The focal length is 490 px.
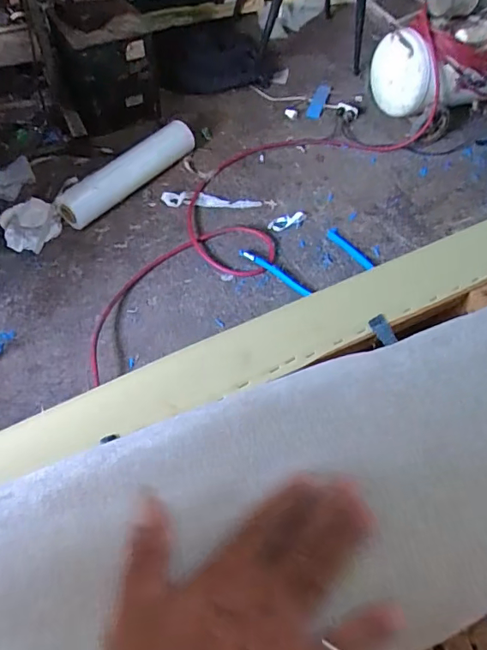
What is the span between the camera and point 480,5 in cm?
142.6

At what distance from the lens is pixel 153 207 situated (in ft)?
4.933

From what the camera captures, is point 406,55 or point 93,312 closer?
point 93,312

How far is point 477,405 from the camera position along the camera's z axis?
0.361 m

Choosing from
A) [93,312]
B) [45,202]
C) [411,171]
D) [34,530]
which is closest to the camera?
[34,530]

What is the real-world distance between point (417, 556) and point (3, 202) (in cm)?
154.4

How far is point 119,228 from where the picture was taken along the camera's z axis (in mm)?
1440

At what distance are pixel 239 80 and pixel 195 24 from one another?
0.427 metres

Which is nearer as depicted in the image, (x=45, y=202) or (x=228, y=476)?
(x=228, y=476)

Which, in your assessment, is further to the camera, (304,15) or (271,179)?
(304,15)

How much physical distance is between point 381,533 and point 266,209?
128.7 cm

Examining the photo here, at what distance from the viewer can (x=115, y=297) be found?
131.1cm

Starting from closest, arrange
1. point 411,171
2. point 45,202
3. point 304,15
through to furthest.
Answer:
point 45,202
point 411,171
point 304,15

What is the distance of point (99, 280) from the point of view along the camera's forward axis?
134.0cm

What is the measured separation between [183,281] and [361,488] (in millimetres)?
1083

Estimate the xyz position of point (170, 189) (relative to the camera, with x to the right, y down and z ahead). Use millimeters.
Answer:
(-236, -437, 1566)

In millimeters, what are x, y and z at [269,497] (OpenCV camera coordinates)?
(17, 111, 313)

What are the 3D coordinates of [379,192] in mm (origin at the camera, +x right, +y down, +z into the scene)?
(442, -431, 1583)

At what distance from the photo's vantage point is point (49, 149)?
5.204 feet

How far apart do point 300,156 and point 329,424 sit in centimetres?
144.7

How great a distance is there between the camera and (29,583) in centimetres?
28.8

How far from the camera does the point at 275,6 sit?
1.778 metres

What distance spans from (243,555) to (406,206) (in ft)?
4.786
